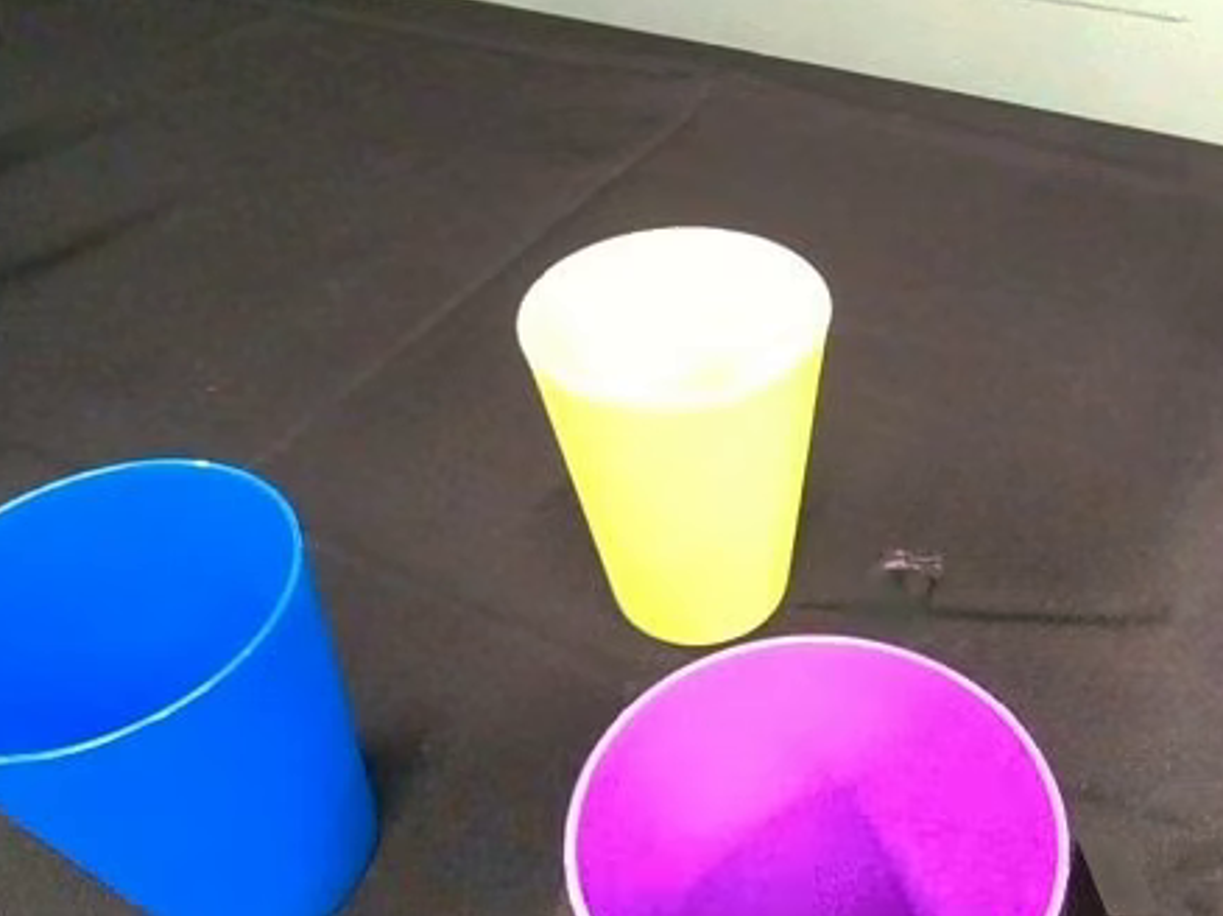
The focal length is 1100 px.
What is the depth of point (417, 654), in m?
0.266
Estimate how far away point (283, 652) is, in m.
0.171
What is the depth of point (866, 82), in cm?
49.7
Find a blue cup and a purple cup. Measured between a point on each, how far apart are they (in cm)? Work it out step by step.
Blue cup: at (107, 657), depth ≈ 20.8 cm
Purple cup: at (819, 850), depth ≈ 17.9 cm
Gap across the image ≈ 13.7 cm
Depth gap = 20.8 - 17.9 = 2.9 cm
Straight-line distance = √(gap across the image² + depth gap²) = √(13.7² + 2.9²) = 14.0 cm
